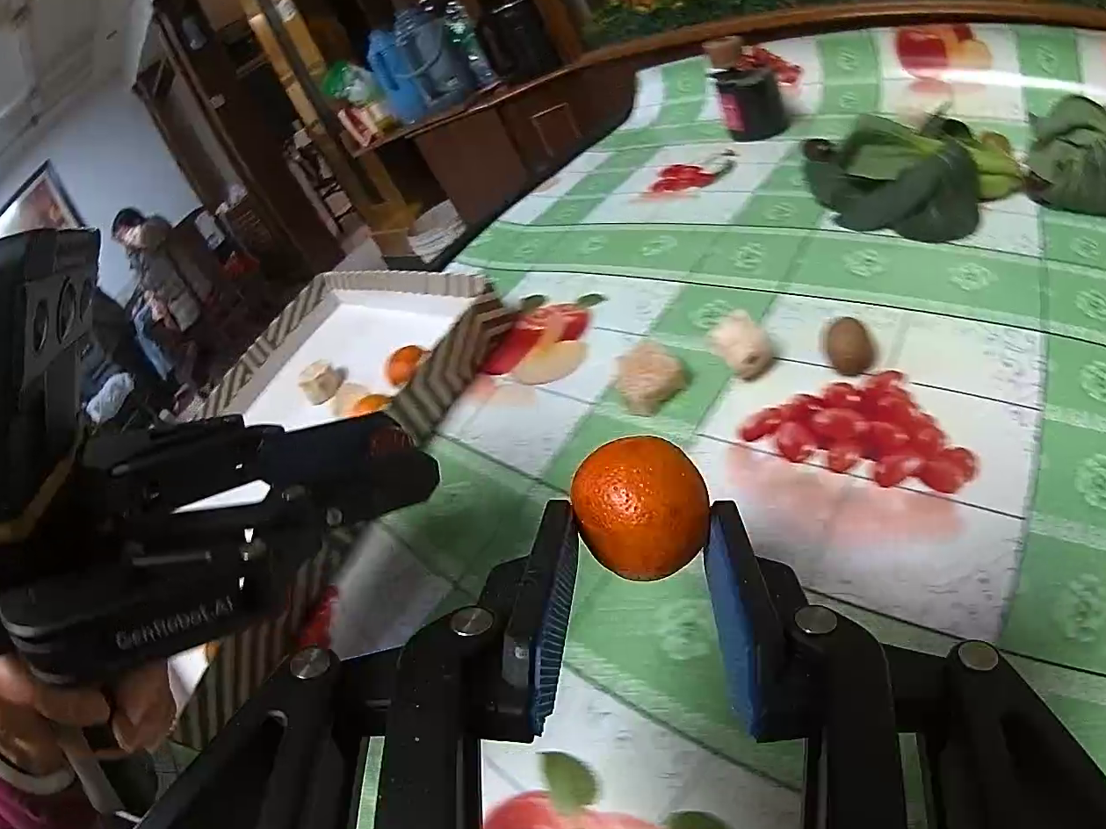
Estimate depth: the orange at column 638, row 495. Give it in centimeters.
11 centimetres
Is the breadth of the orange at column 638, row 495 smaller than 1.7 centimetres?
No
